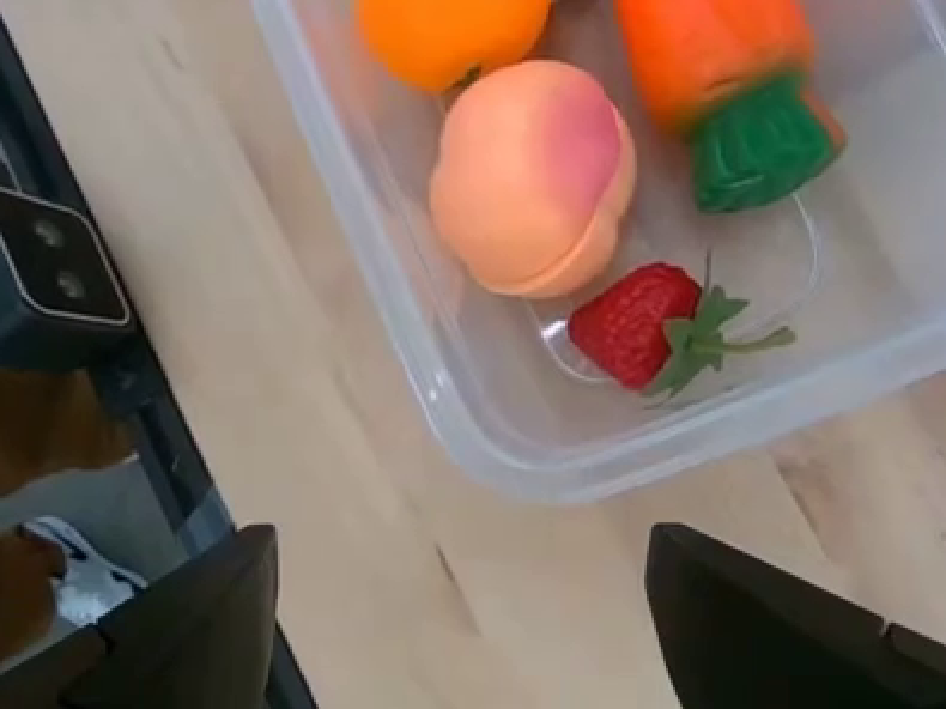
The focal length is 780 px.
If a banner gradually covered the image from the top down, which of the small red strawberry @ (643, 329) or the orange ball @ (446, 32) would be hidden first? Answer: the orange ball
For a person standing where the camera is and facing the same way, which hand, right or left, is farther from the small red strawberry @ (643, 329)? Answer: left
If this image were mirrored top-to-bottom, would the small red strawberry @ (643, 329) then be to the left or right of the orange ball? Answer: right
